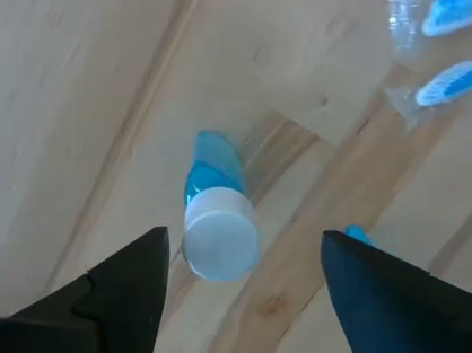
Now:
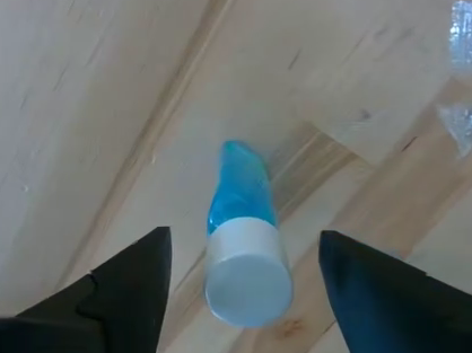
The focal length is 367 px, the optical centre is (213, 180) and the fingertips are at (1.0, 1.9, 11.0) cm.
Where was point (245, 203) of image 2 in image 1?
[218, 178]
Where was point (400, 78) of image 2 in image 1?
[350, 65]
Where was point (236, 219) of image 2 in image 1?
[209, 189]
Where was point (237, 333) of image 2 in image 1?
[224, 313]
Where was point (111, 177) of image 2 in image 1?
[95, 173]
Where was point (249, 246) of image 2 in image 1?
[221, 208]
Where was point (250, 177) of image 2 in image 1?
[222, 159]
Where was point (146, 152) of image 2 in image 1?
[126, 147]
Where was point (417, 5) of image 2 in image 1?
out of view
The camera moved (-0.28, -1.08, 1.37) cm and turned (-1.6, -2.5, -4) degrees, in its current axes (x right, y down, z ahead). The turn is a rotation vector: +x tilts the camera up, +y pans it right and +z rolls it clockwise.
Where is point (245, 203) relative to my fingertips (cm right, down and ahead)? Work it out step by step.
Same point in image 1: (218, 178)
Lens distortion: small
Without the rotation = (218, 178) rotated by (1.6, 2.5, 4) degrees = (235, 169)
Shift in y = 169 - 203 = -34 px
Pixels from centre = 169 - 180 = -11 px
Depth = (focal length × move down - pixels from centre × move ahead) / shift = (367 × (-1.08) - (-11) × 1.37) / (-34) = (-396.36 - (-15.07)) / (-34) = -381.29 / (-34) = 11.2 cm
Right of the camera = (x - centre x) × depth / focal length = (245 - 213) × 11.2 / 367 = 1.0 cm
Down from the camera = (y - centre y) × depth / focal length = (203 - 180) × 11.2 / 367 = 0.7 cm
Offset = (right, down, depth) - fingertips = (1.0, 0.7, 11.2) - (1.0, 1.9, 11.0) = (0.0, -1.2, 0.2) cm
Would closing now pinch that exact spot? maybe
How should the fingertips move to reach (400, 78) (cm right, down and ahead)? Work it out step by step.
Same point in image 1: (350, 65)
Lens distortion: small
Without the rotation = (350, 65) rotated by (1.6, 2.5, 4) degrees = (378, 62)
Shift in x = 378 - 400 = -22 px
Pixels from centre = 378 - 213 = 165 px
Depth = (focal length × move right - pixels from centre × move ahead) / shift = (367 × (-0.28) - 165 × 1.37) / (-22) = (-102.76 - 226.05) / (-22) = -328.81 / (-22) = 14.9 cm
Right of the camera = (x - centre x) × depth / focal length = (400 - 213) × 14.9 / 367 = 7.6 cm
Down from the camera = (y - centre y) × depth / focal length = (78 - 180) × 14.9 / 367 = -4.1 cm
Offset = (right, down, depth) - fingertips = (7.6, -4.1, 14.9) - (1.0, 1.9, 11.0) = (6.6, -6.0, 3.9) cm
Would closing now pinch that exact spot? no
